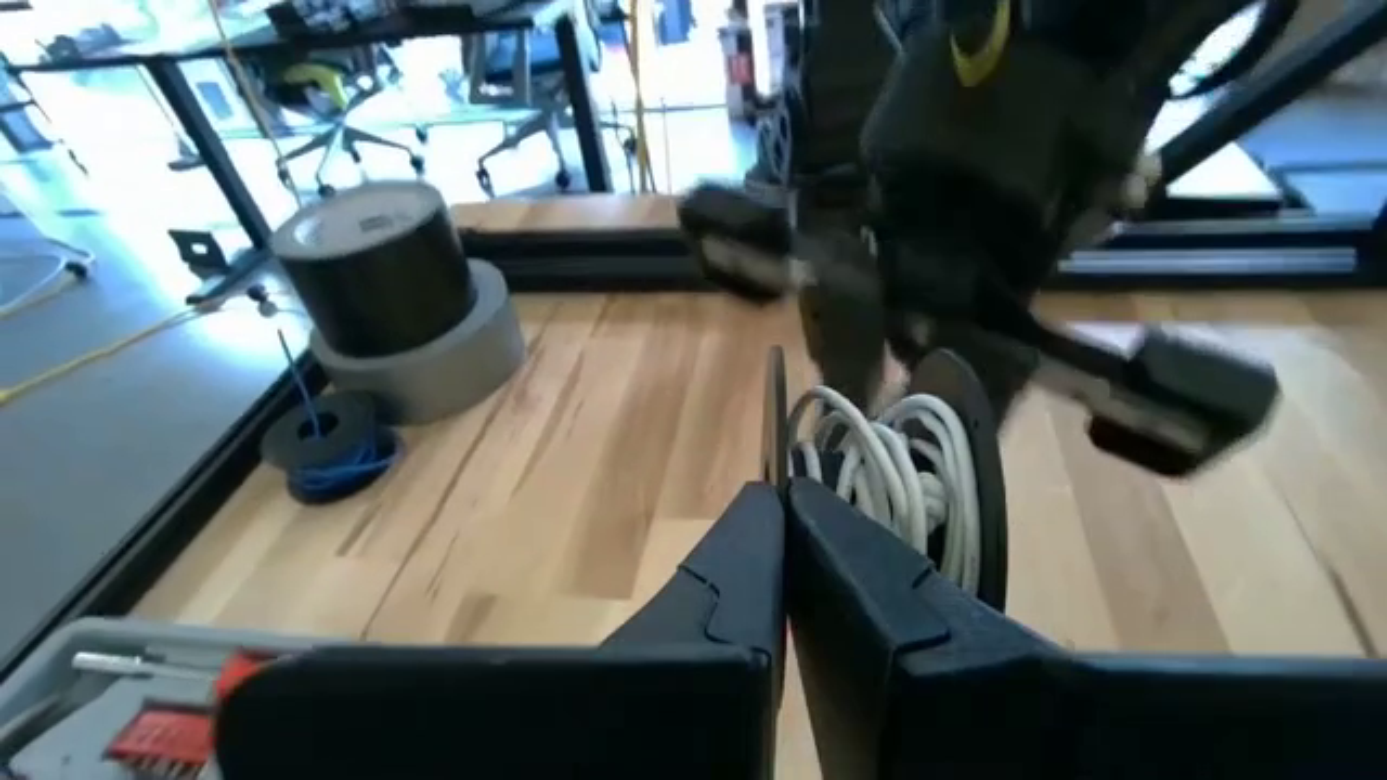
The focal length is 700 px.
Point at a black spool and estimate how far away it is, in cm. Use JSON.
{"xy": [369, 248], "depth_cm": 40.8}
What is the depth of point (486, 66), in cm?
265.9
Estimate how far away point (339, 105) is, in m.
3.004
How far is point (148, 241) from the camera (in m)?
2.940
